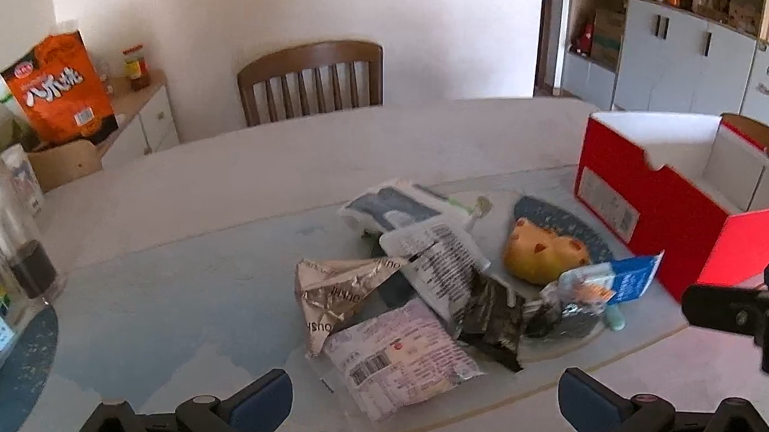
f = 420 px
How far away does the yellow spotted toy sit from the point where this was shot? Roughly 13.2 in
How far away does the white printed pouch sit from the point where this was shot? Roughly 13.0 in
How far away does the blue-white packet at x=613, y=281 sit from the point where this was shot? Roughly 12.3 in
How far away does the pink-white packet at x=400, y=359 sit from the point where this was shot? Roughly 10.3 in
How far away does the black wrapper at x=488, y=320 sit from the point where this was shot? Roughly 11.4 in
How far away does the silver foil wrapper at x=336, y=298 sit from the point where this was shot? Roughly 11.8 in
For the log: distance between the table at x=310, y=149 and the pink-white packet at x=400, y=359? Roughly 16.6 in
